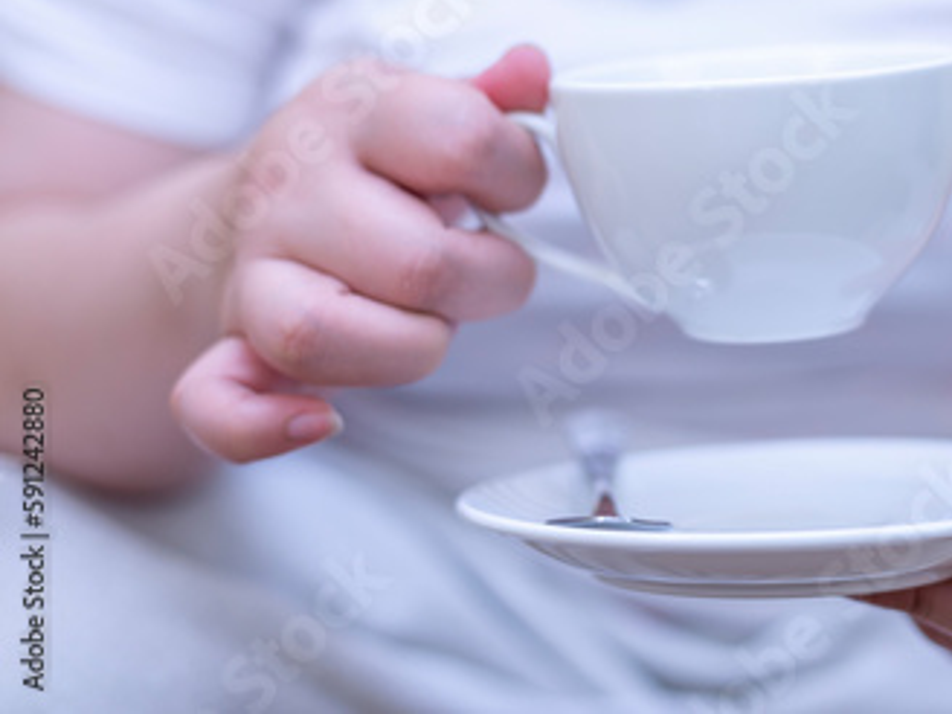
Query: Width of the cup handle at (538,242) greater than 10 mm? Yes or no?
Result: Yes
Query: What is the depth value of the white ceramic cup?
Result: Approximately 579 mm
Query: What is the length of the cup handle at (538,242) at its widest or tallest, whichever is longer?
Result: Approximately 57 mm
